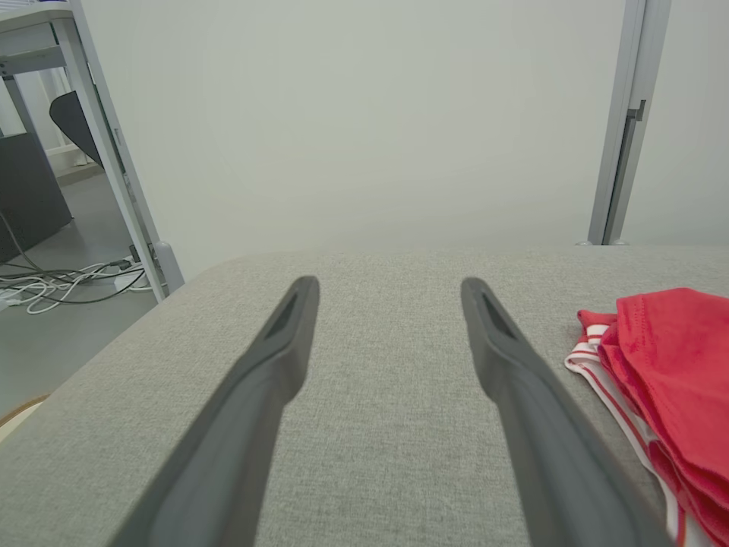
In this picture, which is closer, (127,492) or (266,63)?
(127,492)

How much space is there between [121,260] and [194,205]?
2.616 feet

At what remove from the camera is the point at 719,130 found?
57.9 centimetres

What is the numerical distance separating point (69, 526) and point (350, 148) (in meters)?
0.682

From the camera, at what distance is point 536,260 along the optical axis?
41.6 cm

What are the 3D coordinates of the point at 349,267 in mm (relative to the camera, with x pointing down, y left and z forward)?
(-7, 17, 460)

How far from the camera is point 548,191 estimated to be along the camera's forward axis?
0.700 m

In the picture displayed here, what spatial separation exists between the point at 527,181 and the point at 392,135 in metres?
0.279

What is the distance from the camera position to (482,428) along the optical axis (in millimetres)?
230

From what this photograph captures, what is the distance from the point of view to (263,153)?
31.97 inches

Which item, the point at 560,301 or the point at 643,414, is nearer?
the point at 643,414

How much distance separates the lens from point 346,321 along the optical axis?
35.2 centimetres

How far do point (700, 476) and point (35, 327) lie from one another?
161.2 cm

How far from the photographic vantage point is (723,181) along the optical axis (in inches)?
24.32

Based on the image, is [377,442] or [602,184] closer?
[377,442]

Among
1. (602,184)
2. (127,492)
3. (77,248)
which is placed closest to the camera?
(127,492)

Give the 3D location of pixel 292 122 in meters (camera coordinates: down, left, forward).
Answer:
(-0.303, 0.142, 0.761)

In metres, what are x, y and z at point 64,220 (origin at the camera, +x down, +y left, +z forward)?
(-0.274, 1.546, 2.040)

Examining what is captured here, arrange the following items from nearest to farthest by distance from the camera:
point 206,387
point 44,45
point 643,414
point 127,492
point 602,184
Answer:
point 643,414 → point 127,492 → point 206,387 → point 602,184 → point 44,45

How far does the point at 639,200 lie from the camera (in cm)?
67.4

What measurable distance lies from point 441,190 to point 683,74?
1.488 ft

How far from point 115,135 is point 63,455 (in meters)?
0.839

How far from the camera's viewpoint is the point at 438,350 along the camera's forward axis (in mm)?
297
